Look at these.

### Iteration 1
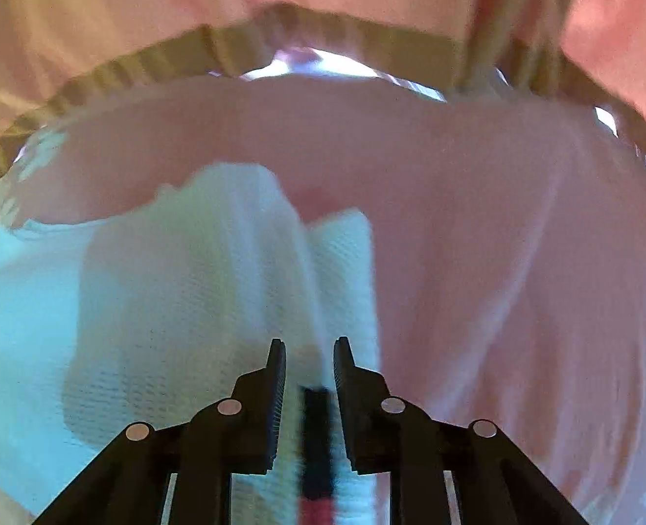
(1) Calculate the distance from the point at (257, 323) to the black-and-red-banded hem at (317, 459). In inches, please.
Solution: About 2.7 inches

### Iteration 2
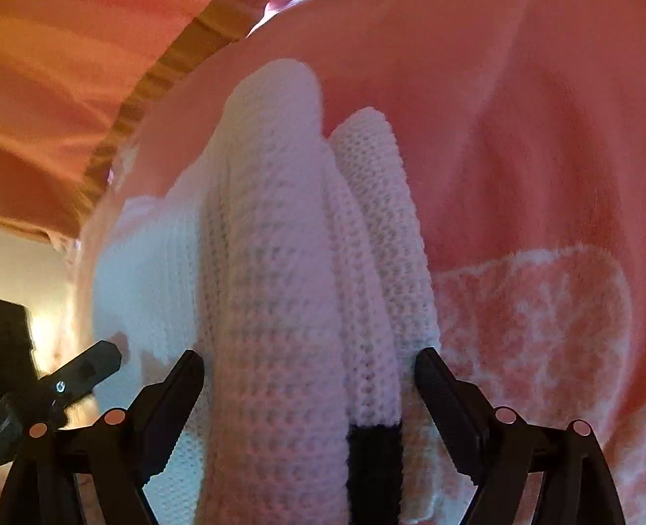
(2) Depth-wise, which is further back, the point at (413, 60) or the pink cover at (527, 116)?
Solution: The point at (413, 60)
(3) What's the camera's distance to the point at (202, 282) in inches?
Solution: About 4.3 inches
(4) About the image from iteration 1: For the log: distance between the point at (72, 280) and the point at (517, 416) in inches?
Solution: About 12.4 inches

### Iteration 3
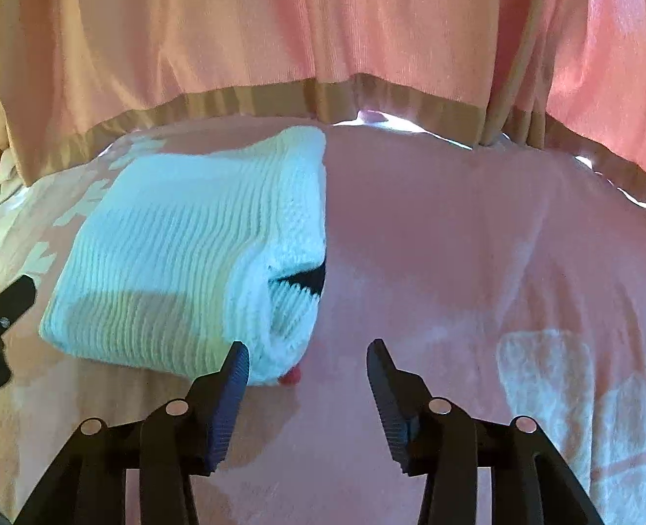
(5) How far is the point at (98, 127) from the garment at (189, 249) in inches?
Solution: About 18.7 inches
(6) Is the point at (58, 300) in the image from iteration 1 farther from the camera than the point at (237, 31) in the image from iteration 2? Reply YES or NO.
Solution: NO
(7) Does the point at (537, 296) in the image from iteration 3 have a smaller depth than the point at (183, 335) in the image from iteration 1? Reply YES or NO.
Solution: NO
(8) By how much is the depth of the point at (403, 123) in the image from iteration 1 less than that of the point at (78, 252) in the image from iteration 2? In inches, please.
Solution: 13.6 inches
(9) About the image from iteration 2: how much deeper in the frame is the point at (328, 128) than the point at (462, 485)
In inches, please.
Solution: About 3.6 inches
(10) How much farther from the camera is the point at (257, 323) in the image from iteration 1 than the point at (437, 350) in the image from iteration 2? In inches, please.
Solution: 1.5 inches
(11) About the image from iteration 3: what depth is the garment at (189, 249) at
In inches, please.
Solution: About 6.8 inches
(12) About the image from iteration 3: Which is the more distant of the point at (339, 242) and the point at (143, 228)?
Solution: The point at (339, 242)
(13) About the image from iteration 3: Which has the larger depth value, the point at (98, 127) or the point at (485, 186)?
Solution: The point at (98, 127)
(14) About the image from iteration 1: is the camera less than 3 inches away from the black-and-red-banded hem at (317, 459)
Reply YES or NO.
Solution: NO
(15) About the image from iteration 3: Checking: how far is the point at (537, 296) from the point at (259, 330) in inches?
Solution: About 9.4 inches
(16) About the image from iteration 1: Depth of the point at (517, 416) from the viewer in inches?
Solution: About 5.0 inches
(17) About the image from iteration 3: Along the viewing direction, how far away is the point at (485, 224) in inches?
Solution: About 11.2 inches
